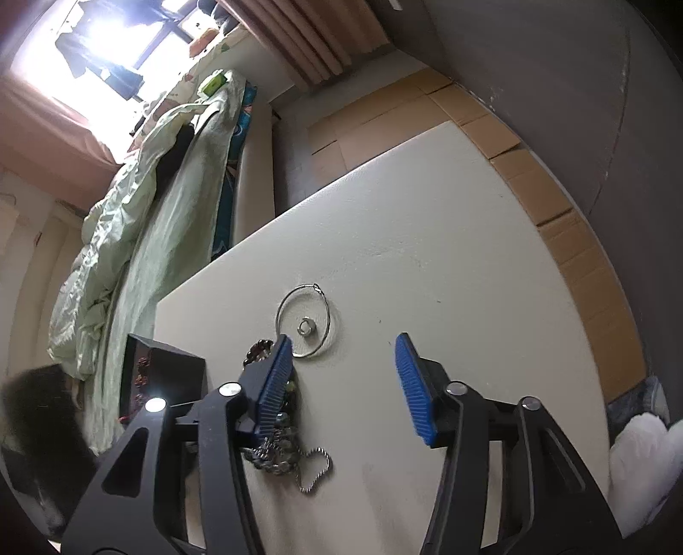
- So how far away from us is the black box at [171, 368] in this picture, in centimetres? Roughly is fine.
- 19 cm.
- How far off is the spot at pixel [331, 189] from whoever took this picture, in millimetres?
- 212 mm.
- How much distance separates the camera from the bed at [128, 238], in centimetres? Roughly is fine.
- 55 cm.
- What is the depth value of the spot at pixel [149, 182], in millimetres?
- 542 mm.
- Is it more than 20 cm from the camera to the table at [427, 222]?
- No.
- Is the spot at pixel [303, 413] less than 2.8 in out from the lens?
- No.
